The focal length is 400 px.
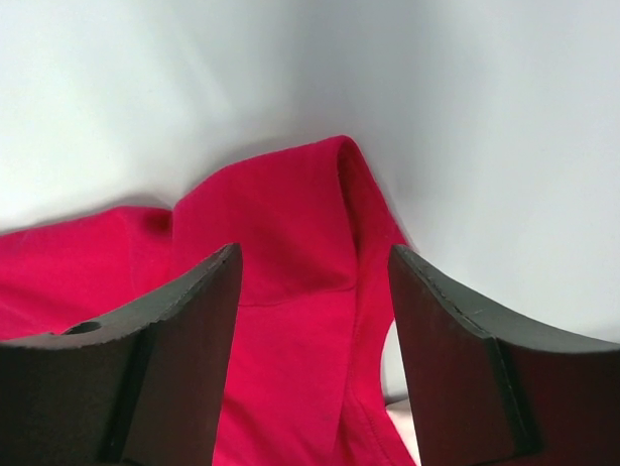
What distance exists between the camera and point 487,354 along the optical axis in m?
0.066

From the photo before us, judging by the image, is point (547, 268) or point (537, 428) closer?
point (537, 428)

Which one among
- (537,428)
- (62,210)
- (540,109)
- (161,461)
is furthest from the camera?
(62,210)

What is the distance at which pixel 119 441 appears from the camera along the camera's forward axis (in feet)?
0.194

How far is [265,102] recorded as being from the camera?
0.557 ft

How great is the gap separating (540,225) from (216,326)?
145mm

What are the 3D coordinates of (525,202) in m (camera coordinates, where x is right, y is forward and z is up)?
(0.095, 0.162, 0.014)

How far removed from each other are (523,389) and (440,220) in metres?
0.127

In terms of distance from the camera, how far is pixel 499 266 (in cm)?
17.5

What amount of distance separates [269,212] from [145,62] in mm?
94

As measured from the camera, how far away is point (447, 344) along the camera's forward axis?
83mm

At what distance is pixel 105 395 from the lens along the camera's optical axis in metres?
0.054

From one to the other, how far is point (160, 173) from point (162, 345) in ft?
0.467

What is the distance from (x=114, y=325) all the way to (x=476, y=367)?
69 millimetres

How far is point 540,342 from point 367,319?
5.15 inches

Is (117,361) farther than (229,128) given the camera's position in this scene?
No

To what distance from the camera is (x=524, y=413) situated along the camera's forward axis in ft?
0.179

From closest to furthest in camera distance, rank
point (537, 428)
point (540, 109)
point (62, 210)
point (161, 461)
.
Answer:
point (537, 428) → point (161, 461) → point (540, 109) → point (62, 210)

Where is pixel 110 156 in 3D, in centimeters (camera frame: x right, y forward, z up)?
(-10.9, 19.9, 4.2)

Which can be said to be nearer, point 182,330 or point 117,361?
point 117,361

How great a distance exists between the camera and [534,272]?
0.172m

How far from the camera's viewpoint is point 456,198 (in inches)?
6.66

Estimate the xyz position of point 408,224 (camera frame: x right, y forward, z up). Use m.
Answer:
(0.046, 0.178, 0.005)
